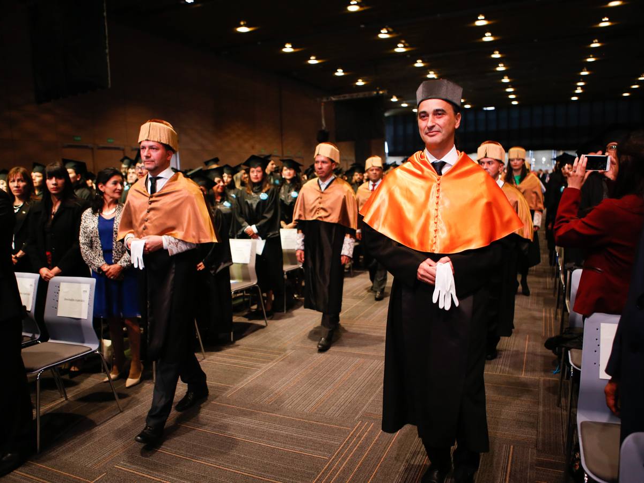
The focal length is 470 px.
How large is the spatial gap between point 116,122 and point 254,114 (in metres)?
4.95

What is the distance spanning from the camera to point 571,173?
99.9 inches

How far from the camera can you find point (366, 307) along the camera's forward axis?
607 centimetres

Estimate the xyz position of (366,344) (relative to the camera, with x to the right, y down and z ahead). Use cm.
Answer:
(44, 102, 468)

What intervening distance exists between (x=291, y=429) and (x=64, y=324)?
1.77 meters

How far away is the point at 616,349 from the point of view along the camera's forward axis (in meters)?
1.49

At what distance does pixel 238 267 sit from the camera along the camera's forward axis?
214 inches

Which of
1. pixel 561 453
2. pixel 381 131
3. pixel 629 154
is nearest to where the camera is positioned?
pixel 629 154

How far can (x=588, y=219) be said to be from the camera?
2.45m

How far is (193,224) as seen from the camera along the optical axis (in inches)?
118

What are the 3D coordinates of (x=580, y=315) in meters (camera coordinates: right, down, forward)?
(1.64, 0.47, 2.98)

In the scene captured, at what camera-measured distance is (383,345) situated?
4749 millimetres

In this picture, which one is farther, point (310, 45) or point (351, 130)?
point (351, 130)

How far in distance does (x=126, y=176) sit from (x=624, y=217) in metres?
7.13

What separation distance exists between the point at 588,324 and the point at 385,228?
3.42 ft

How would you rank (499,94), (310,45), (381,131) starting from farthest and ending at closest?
(499,94) → (381,131) → (310,45)

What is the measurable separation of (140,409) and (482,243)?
8.88 feet

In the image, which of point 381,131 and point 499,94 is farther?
point 499,94

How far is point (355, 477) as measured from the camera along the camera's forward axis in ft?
8.35

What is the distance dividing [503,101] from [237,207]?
19.7m

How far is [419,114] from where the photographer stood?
7.47 feet

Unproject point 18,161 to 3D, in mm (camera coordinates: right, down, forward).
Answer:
(-5196, -1365, 8098)

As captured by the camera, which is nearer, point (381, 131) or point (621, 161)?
point (621, 161)
